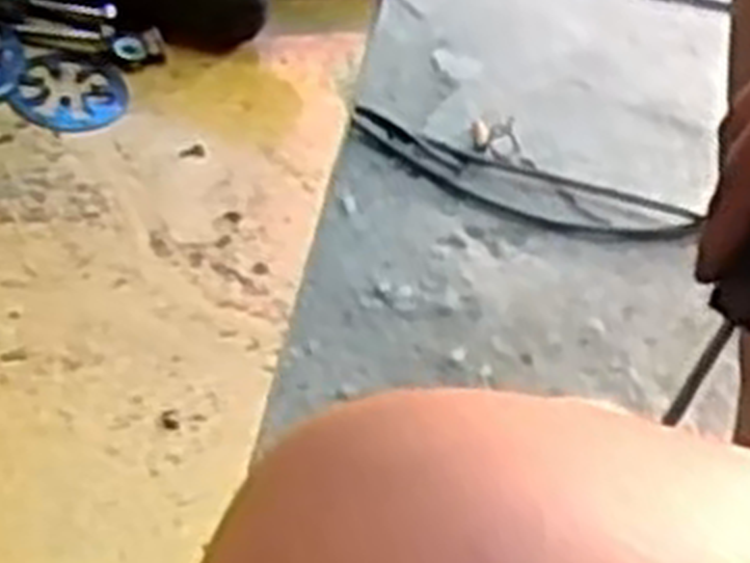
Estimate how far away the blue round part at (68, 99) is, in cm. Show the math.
Edge pixels: (13, 90), (128, 105)
Physical size ≈ 3.1 cm
Size in the image = √((128 − 13)² + (105 − 90)²) = 116 px
Focal length ≈ 1470 px
Distance from the camera = focal length × physical size / size in the image = 1470 × 3.1 / 116 = 39.3 cm
